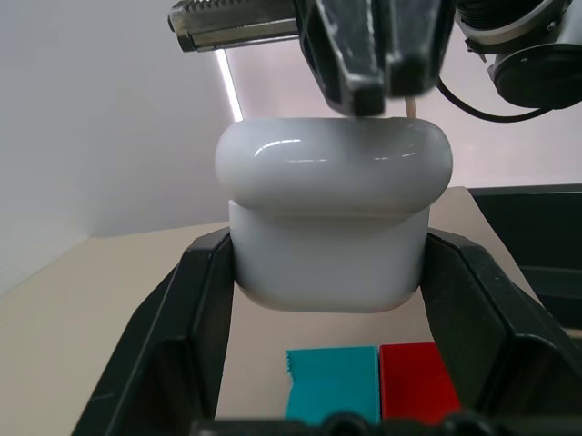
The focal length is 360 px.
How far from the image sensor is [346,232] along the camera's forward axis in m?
0.082

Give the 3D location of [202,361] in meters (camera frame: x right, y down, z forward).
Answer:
(-0.016, 0.025, 0.064)

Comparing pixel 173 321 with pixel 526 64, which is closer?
pixel 173 321

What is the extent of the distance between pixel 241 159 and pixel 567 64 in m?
0.263

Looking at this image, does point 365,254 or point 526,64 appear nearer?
point 365,254

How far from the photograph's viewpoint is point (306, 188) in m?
0.072

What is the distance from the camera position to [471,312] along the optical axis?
6.7 cm

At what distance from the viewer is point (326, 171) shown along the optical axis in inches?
2.77

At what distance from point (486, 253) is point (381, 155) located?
0.031 metres

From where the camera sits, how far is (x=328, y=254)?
0.084m

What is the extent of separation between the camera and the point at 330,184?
7.1 cm

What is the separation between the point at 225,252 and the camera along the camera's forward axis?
8.6 cm

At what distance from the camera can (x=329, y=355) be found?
0.855 feet

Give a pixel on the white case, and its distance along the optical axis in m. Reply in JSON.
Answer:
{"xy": [333, 218], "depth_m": 0.081}

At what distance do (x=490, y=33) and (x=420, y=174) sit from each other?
0.229 meters

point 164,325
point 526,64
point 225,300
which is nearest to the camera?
point 164,325

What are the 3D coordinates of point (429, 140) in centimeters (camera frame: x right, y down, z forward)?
(2.7, -1.5, 6.9)
